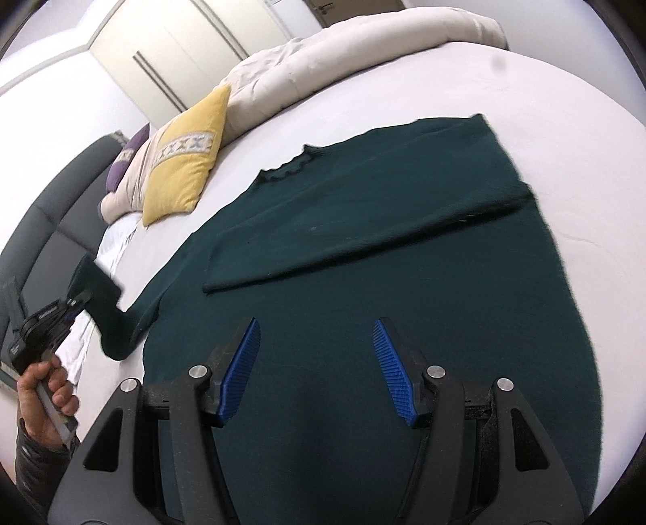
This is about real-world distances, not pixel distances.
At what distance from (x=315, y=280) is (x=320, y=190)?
0.124 metres

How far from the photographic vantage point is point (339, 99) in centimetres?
47.2

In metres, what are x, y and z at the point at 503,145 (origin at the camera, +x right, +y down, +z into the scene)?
(0.195, -0.127, 0.192)

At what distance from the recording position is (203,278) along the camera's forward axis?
31.0 centimetres

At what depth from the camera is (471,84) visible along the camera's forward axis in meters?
0.268

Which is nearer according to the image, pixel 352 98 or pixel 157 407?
pixel 157 407

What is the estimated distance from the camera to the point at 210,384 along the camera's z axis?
73 mm

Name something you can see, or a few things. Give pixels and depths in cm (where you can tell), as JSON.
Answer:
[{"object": "bed", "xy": [544, 100]}, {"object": "yellow pillow", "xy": [185, 161], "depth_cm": 55.7}, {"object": "dark green sweater", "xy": [363, 282], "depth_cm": 18.4}]

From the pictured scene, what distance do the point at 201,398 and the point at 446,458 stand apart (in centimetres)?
7.3

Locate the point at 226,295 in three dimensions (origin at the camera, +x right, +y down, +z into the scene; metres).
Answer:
(-0.101, 0.032, 0.263)

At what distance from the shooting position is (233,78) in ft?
2.558

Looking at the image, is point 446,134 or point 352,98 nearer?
point 446,134

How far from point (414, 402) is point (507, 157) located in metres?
0.230

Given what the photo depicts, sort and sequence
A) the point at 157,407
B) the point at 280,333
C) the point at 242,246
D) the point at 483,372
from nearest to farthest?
1. the point at 157,407
2. the point at 483,372
3. the point at 280,333
4. the point at 242,246

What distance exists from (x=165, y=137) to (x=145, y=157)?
17.99 inches

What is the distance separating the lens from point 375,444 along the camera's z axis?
0.114 metres

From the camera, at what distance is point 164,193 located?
56.9cm

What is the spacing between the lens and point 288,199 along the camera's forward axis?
1.003 ft
